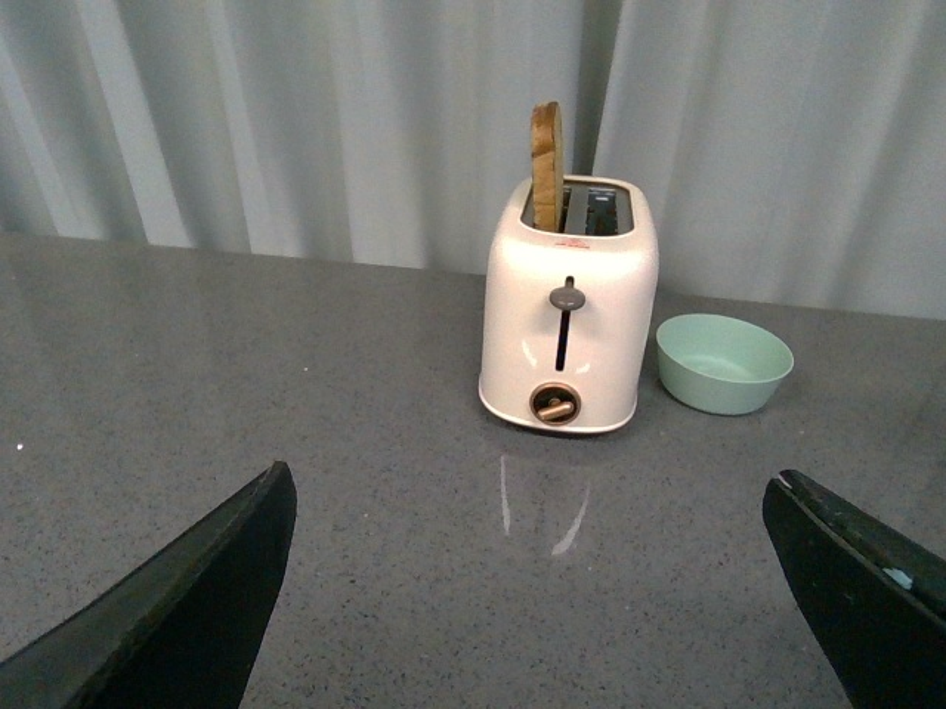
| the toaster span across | 121 mm |
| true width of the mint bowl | 112 mm |
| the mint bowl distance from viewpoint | 590 mm |
